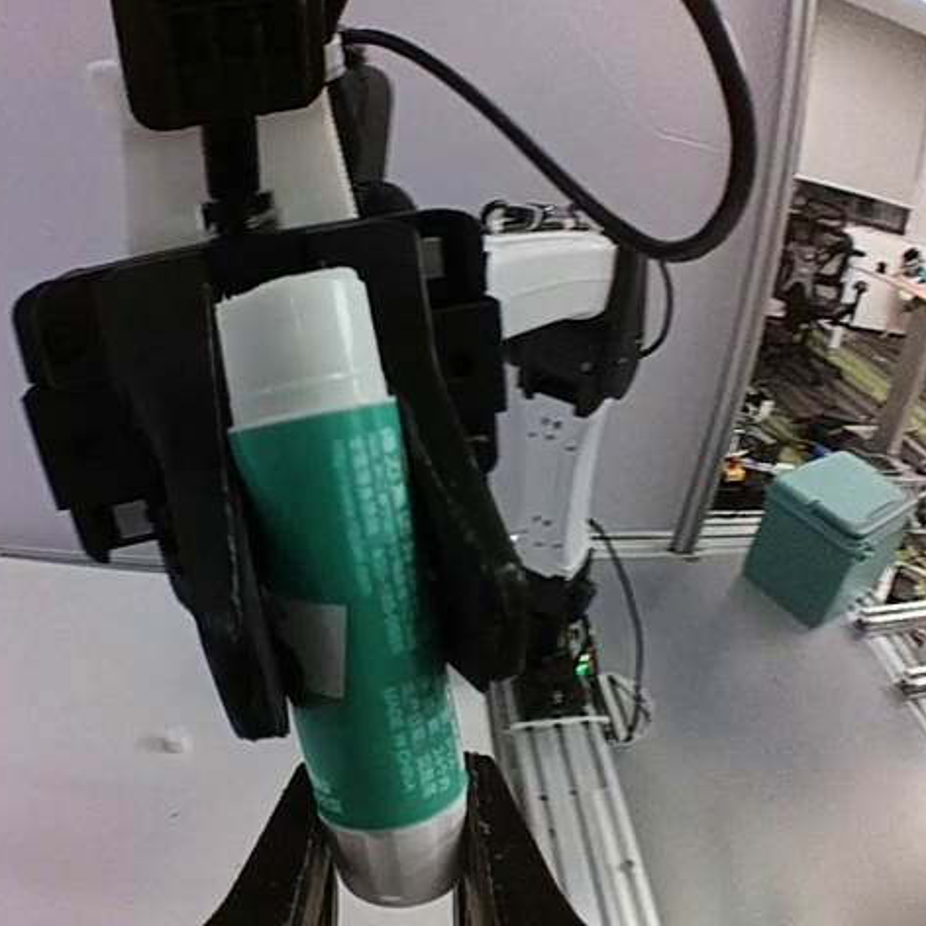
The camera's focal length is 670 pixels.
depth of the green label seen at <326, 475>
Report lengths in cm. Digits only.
6.9
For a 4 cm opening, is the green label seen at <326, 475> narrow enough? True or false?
True.
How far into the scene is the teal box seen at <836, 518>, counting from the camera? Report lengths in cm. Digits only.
68.9
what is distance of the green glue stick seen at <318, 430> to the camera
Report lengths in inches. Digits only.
2.7
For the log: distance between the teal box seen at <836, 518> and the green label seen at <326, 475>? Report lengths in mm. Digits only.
828
